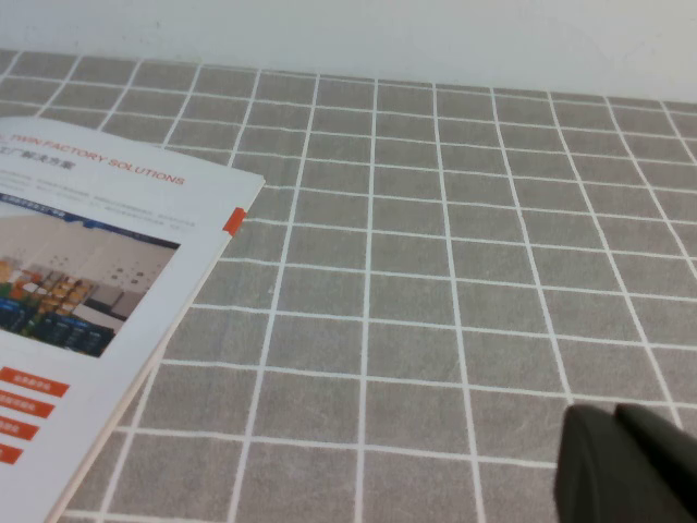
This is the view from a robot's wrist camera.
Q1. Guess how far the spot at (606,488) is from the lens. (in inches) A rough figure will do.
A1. about 3 inches

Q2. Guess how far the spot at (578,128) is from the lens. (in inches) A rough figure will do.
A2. about 21 inches

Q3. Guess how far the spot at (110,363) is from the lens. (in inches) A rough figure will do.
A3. about 12 inches

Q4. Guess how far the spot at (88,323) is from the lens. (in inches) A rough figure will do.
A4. about 13 inches

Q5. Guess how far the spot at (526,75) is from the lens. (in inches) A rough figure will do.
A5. about 22 inches

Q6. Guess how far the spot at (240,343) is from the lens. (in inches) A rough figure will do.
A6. about 13 inches

